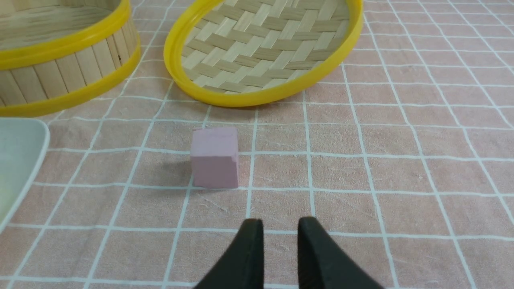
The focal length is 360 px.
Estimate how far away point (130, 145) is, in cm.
32.5
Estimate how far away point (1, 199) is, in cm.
27.0
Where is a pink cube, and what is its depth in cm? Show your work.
Pixel: (215, 153)
Edges: (213, 128), (215, 188)
Span in the image = sqrt((215 - 213)^2 + (188 - 128)^2) = 60 px
Physical span: about 4.7 cm
Depth = focal length * physical span / span in the image = 360 * 4.7 / 60 = 28.2 cm
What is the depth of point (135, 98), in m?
0.38
